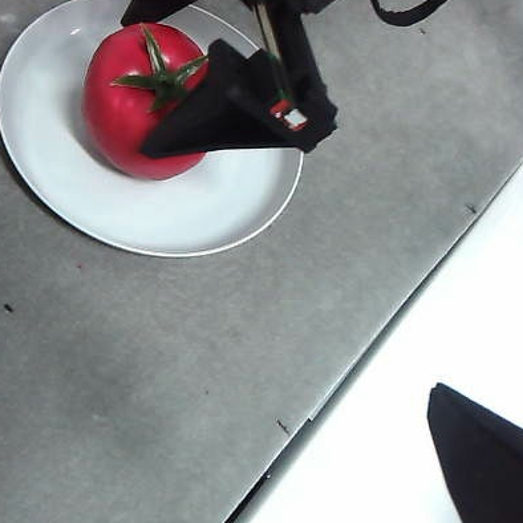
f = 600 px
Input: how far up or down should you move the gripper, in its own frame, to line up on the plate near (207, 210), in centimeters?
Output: Move the gripper 3.0 cm down.
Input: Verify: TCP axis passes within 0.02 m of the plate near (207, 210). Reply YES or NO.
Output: NO.
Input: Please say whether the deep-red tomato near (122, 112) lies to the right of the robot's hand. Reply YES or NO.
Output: NO.
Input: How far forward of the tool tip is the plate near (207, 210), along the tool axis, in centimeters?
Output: The plate near (207, 210): 24.9 cm.
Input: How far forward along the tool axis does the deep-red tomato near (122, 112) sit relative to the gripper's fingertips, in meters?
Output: I'd say 0.222 m.
